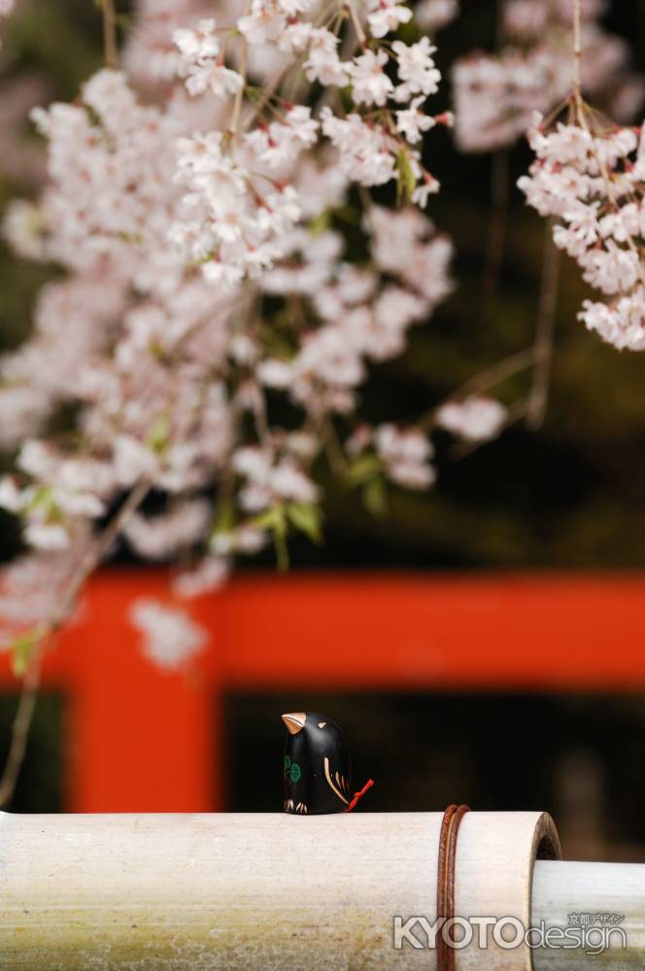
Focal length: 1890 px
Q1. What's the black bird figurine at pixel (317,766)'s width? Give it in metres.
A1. roughly 0.031 m

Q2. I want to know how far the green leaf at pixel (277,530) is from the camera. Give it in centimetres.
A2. roughly 106.0 cm

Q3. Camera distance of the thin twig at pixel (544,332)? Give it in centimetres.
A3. roughly 120.4 cm

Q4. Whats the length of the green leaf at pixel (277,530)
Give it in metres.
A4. roughly 0.035 m

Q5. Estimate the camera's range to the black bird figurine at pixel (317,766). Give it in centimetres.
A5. roughly 86.9 cm

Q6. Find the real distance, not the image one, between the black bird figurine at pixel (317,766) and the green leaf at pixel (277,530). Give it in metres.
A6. roughly 0.219 m

